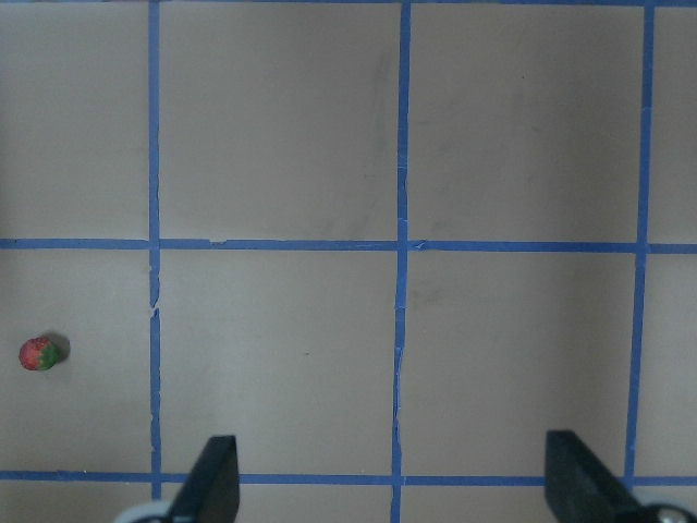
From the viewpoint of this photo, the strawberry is forty-eight centimetres away.
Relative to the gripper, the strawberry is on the left.
